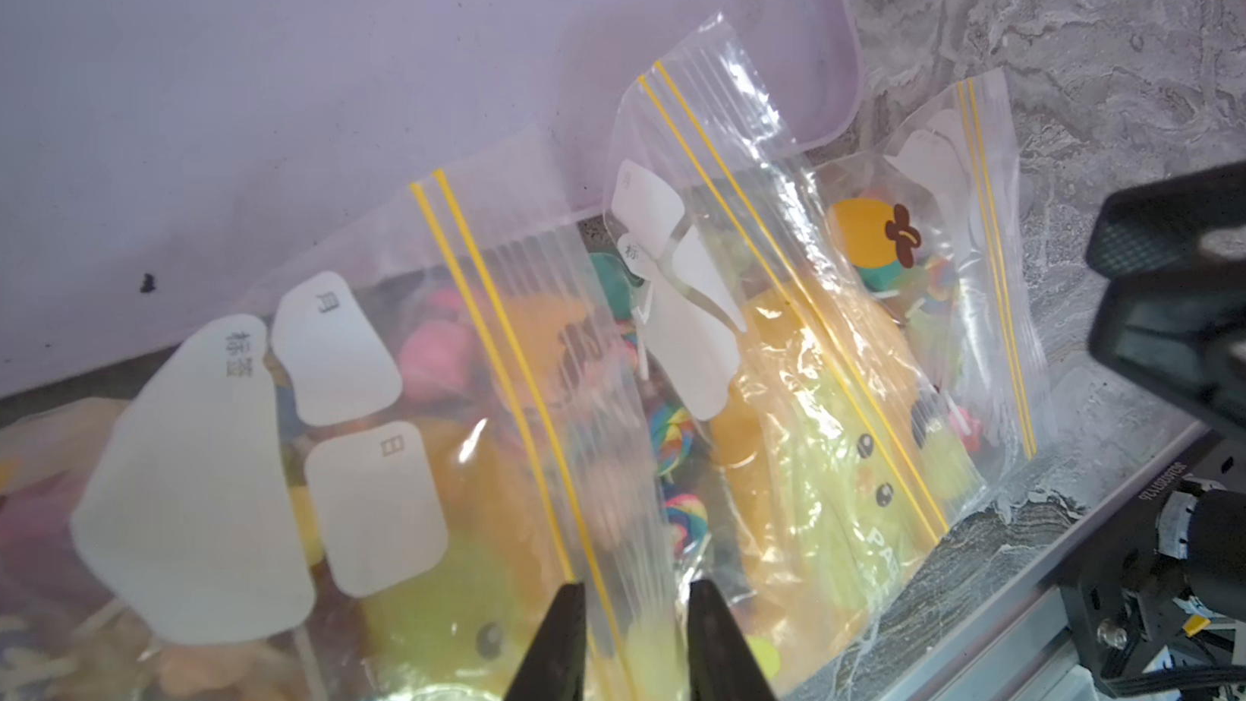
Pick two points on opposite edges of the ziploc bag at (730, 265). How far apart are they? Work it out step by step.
Physical size ≈ 17.2 cm
Edges: (644, 74), (884, 605)
Apparent size = sqrt((884 - 644)^2 + (605 - 74)^2) = 583 px
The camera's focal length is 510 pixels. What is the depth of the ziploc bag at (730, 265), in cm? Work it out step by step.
Distance = focal length * physical size / apparent size = 510 * 17.2 / 583 = 15.0 cm
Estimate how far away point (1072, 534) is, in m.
0.27
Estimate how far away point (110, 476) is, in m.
0.08
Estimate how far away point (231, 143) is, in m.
0.15
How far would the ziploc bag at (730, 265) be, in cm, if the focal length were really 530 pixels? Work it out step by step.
Distance = focal length * physical size / apparent size = 530 * 17.2 / 583 = 15.6 cm
